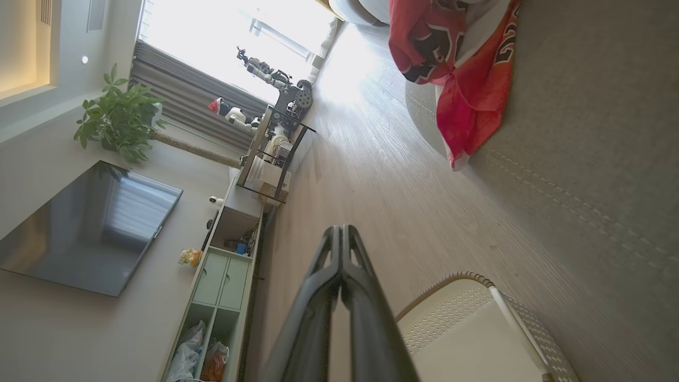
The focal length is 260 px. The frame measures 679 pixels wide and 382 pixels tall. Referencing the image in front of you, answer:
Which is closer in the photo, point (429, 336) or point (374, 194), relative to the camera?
point (429, 336)

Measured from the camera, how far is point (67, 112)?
298.4cm

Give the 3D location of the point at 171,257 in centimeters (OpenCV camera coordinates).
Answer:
(-136.4, 53.6, 216.4)

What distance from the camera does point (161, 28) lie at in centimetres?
346.4

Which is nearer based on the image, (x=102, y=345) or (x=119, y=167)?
(x=102, y=345)

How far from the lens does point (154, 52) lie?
349.5 cm

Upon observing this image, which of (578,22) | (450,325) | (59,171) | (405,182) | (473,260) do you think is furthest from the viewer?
(59,171)

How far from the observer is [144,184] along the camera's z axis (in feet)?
8.513

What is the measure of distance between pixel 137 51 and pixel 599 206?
4.753m

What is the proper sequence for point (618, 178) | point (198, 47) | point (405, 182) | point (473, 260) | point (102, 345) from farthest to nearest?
point (198, 47)
point (102, 345)
point (405, 182)
point (473, 260)
point (618, 178)

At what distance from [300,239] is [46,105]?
3.347 m

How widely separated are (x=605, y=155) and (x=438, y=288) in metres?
0.368

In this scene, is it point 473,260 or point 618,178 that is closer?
point 618,178

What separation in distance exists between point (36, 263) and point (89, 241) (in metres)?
0.310

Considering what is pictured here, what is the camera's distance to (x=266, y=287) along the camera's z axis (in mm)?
2084

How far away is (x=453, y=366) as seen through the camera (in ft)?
1.562

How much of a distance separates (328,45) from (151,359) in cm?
380.8

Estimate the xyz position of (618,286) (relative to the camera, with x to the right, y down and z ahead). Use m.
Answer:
(0.159, 0.054, 0.146)

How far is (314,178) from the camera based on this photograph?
1973 millimetres

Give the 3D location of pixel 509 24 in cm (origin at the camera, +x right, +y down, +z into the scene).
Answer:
(14.0, -13.8, 21.5)

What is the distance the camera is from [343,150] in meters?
1.622

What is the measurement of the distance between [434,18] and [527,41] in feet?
0.265

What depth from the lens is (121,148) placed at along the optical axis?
2.929m
